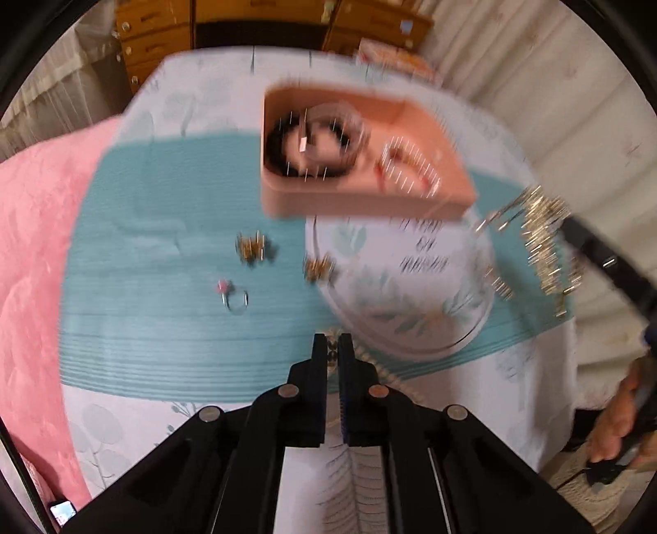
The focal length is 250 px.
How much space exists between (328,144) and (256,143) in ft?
0.220

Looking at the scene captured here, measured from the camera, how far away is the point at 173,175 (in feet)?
0.580

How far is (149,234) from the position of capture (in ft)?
0.526

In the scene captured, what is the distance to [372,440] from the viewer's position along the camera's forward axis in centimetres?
6.6

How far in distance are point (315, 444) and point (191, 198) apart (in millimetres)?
192

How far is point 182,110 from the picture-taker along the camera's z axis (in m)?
0.196

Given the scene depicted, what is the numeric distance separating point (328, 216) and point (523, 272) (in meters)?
0.259

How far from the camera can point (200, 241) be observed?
0.557 ft

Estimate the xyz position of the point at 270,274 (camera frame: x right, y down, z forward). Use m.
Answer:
(-0.040, -0.003, 0.176)

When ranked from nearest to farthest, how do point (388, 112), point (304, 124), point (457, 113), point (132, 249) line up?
point (132, 249), point (304, 124), point (388, 112), point (457, 113)

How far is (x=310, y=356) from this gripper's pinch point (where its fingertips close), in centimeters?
4.4

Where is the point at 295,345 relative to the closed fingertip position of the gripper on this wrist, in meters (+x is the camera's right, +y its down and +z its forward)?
(-0.021, 0.011, 0.037)

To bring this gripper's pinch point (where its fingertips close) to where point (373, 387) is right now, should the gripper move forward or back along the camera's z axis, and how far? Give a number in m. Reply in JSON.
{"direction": "back", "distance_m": 0.052}

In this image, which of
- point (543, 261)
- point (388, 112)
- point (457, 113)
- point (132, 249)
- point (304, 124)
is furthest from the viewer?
point (457, 113)

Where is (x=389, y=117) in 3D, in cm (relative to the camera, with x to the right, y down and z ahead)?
(6.9, -17.8, 23.2)

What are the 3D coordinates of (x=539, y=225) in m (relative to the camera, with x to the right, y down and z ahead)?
(0.101, -0.025, 0.087)

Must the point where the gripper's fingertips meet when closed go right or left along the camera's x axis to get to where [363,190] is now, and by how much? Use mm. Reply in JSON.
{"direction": "right", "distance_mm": 24}

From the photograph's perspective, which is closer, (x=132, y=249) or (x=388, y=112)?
(x=132, y=249)

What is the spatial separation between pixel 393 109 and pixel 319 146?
0.105m

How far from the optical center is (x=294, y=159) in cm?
18.9

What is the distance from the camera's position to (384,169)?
0.742 ft

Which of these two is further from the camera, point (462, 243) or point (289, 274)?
point (462, 243)

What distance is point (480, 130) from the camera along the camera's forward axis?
325mm

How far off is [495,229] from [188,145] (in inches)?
13.68

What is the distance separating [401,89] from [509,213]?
0.798 feet

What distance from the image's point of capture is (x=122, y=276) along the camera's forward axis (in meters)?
0.147

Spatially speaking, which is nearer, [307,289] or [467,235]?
[307,289]
